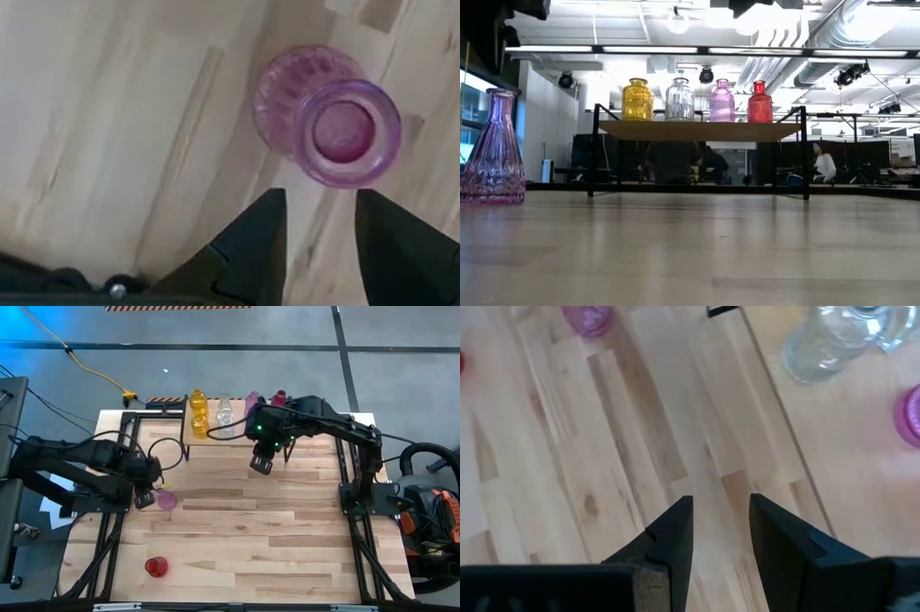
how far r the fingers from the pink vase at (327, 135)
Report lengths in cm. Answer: 3.8 centimetres
